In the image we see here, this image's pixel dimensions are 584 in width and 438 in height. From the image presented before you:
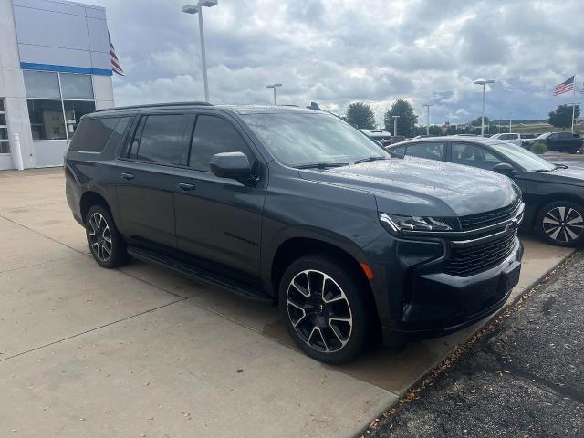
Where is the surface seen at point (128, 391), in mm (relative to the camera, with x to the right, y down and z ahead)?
(-1079, 1133, 3227)

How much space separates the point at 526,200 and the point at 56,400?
244 inches

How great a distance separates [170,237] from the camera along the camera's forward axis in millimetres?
4672

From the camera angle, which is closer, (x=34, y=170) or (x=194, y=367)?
(x=194, y=367)

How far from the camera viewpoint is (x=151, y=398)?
3145mm

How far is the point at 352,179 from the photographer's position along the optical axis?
3459mm

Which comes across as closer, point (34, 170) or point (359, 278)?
point (359, 278)

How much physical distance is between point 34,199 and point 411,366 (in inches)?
422

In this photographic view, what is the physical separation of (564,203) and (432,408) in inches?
186

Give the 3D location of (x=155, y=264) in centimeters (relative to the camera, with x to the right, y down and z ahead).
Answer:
(-137, 45, 491)

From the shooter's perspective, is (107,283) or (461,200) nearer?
(461,200)

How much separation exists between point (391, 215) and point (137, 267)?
3.73 metres

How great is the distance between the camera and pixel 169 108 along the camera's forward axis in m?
4.86

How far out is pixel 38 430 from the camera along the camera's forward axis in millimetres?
2844

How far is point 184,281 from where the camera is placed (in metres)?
5.35

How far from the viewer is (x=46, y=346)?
387 cm

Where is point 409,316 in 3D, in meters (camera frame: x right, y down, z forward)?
(0.73, 0.61, 3.06)

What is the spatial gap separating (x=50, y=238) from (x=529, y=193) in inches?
276

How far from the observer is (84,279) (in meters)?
5.46

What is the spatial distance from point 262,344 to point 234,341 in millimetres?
239

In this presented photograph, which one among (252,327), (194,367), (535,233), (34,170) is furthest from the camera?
(34,170)

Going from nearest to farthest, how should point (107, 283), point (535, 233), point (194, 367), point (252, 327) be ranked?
point (194, 367) → point (252, 327) → point (107, 283) → point (535, 233)

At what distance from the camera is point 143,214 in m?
4.93
